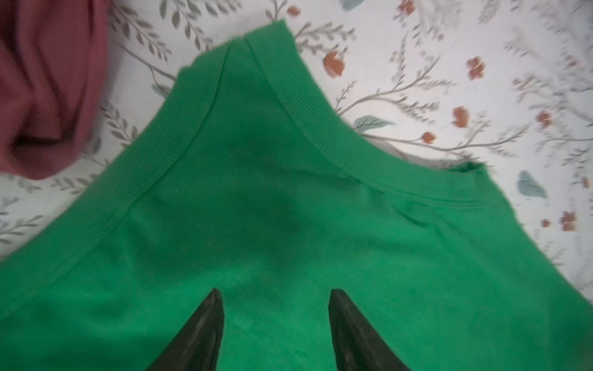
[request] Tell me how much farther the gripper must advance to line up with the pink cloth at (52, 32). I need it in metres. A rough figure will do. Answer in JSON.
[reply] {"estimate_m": 0.06}
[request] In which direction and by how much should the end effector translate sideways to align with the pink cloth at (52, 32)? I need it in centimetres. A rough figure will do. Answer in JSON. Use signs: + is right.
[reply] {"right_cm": -11}
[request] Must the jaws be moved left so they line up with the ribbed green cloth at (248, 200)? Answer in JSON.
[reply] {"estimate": true}
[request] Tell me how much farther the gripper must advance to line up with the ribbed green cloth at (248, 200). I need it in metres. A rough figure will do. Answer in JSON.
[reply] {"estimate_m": 0.05}
